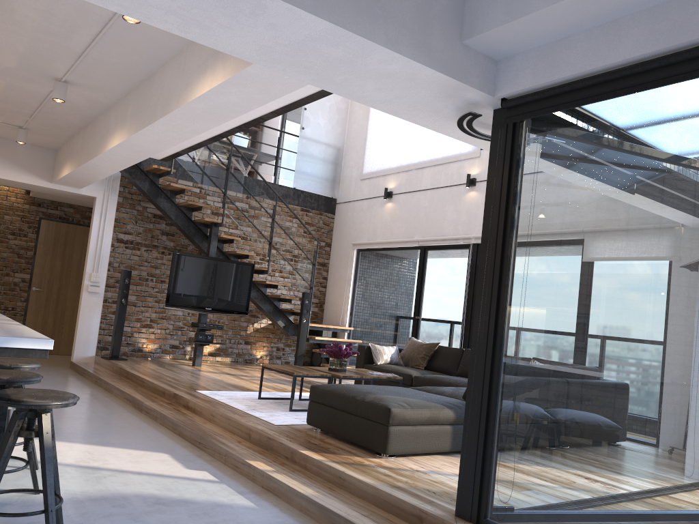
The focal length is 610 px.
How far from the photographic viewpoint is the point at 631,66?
242cm

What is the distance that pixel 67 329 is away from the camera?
972 centimetres

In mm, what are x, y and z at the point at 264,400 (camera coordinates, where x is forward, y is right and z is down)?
(5907, -829, 1265)

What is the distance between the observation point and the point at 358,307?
32.4ft

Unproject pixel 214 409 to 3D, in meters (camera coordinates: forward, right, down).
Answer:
(5.18, -1.16, 1.18)

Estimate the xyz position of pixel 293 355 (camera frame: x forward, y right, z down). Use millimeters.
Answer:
(10164, -934, 1420)

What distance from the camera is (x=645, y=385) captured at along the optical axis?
2343mm

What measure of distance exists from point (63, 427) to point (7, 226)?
18.6 feet

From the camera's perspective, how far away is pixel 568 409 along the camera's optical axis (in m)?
2.59

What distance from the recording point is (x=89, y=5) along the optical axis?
149 inches

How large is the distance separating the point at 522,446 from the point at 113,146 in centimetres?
451

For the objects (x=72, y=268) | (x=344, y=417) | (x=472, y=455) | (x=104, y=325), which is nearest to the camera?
(x=472, y=455)

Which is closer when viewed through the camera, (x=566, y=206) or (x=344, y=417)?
(x=566, y=206)

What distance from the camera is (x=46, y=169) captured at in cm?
794

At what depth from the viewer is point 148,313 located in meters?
8.73

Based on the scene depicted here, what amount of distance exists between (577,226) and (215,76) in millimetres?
2343

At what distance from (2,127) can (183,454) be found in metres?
4.98

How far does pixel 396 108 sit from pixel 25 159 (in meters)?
6.36

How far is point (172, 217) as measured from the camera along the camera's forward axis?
8457mm

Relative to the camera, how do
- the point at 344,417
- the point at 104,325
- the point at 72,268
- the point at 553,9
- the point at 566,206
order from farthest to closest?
the point at 72,268 → the point at 104,325 → the point at 344,417 → the point at 566,206 → the point at 553,9

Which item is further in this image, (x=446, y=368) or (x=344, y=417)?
(x=446, y=368)

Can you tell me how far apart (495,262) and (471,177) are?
5.36 metres

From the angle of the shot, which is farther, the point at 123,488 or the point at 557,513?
the point at 123,488
